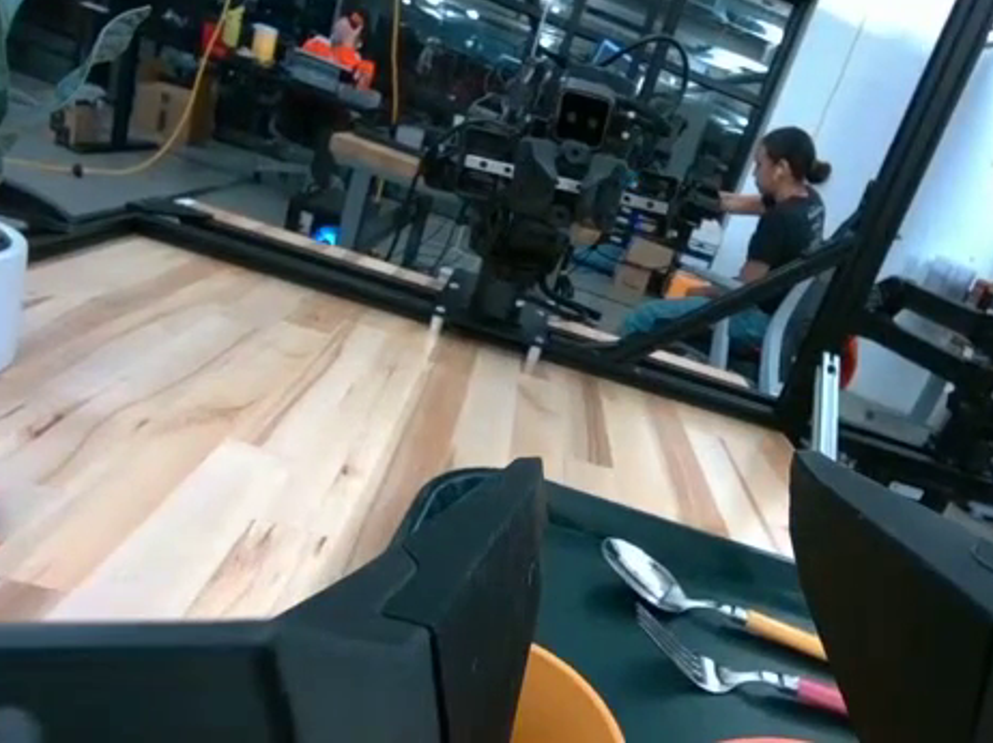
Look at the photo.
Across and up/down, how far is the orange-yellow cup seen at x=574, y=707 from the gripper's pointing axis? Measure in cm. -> left by 1.7 centimetres; down by 9.9 centimetres
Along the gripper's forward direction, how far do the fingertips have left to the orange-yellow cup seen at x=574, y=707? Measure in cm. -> 5.1 centimetres
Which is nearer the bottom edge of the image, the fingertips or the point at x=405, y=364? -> the fingertips
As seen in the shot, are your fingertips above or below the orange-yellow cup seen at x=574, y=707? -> above
